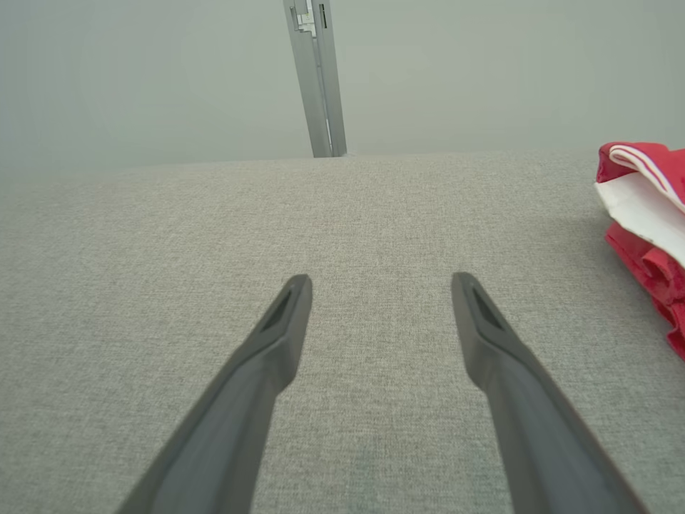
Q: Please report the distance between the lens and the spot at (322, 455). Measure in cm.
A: The camera is 15.8 centimetres from the spot at (322, 455).
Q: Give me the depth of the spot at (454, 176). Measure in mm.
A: Its depth is about 343 millimetres.
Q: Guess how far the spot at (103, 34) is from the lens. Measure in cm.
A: I'd say 65.4 centimetres.
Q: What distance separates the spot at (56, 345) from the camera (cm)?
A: It's 22.5 centimetres away.
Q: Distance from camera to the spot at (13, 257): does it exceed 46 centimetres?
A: nope
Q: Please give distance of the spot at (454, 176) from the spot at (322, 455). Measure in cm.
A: Approximately 27.8 centimetres.
